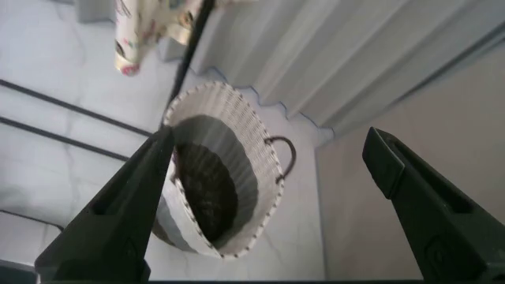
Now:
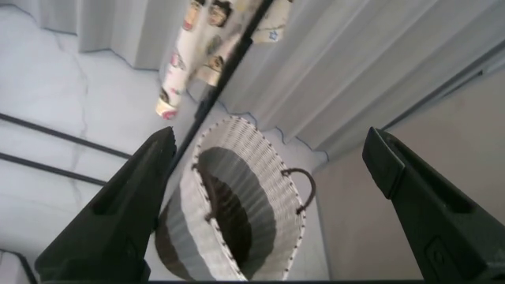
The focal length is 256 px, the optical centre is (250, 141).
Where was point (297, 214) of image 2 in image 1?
[277, 183]
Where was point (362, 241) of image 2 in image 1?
[358, 219]
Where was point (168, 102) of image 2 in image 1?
[124, 55]
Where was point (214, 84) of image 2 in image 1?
[185, 42]
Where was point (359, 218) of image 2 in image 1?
[357, 196]
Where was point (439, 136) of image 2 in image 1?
[448, 110]
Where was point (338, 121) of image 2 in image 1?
[343, 96]
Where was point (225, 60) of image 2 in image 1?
[194, 16]
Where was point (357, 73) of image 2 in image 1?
[362, 42]
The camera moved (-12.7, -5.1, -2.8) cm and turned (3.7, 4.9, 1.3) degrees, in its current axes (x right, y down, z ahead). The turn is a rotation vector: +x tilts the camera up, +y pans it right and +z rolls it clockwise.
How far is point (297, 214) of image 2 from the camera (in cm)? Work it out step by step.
In image 1: (277, 183)
Lens distortion: small
Without the rotation = (277, 183) rotated by (-3.7, -4.9, -1.3) degrees = (256, 200)
Disparity in x = 256 - 297 = -41 px
Pixels from centre = 256 - 250 = 6 px
Depth = (focal length · move right - pixels from centre · move ahead) / disparity = (256 · (-12.7) - 6 · (-2.8)) / (-41) = (-3251.2 - (-16.8)) / (-41) = -3234.4 / (-41) = 78.9 cm
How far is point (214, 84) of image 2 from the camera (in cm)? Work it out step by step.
In image 1: (185, 42)
Lens distortion: small
Without the rotation = (185, 42) rotated by (-3.7, -4.9, -1.3) degrees = (161, 60)
Disparity in x = 161 - 214 = -53 px
Pixels from centre = 161 - 250 = -89 px
Depth = (focal length · move right - pixels from centre · move ahead) / disparity = (256 · (-12.7) - (-89) · (-2.8)) / (-53) = (-3251.2 - 249.2) / (-53) = -3500.4 / (-53) = 66.0 cm
